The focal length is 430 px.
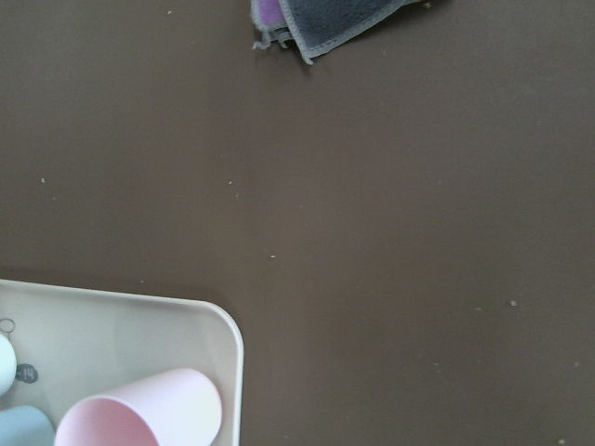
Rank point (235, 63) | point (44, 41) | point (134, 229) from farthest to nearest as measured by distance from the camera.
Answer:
point (44, 41) > point (134, 229) > point (235, 63)

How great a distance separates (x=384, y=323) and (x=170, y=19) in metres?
0.269

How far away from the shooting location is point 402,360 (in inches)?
10.59

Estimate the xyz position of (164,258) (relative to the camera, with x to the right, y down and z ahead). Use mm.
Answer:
(-101, 28, 322)

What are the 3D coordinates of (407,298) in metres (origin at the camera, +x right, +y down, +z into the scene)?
(0.068, 0.048, 0.268)

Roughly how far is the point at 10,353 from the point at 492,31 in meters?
0.437

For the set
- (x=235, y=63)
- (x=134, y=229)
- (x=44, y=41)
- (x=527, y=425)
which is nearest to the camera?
(x=527, y=425)

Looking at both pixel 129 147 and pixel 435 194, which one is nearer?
pixel 435 194

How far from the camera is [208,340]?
0.309 metres

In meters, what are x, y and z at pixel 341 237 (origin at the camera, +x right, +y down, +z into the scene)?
(0.028, 0.010, 0.281)

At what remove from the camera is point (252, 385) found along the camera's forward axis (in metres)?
0.300

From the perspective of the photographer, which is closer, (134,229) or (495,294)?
(495,294)

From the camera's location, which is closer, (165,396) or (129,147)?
(165,396)

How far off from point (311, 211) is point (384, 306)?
0.077 meters

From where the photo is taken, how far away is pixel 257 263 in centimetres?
29.9

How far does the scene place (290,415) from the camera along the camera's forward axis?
0.291 meters

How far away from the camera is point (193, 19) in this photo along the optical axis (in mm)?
316

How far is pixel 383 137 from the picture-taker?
27.4 cm

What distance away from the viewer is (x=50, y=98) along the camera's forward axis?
1.169 ft

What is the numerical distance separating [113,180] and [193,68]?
10.7 cm

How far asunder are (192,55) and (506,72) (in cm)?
21.3

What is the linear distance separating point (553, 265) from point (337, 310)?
5.10 inches

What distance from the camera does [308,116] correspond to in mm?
289
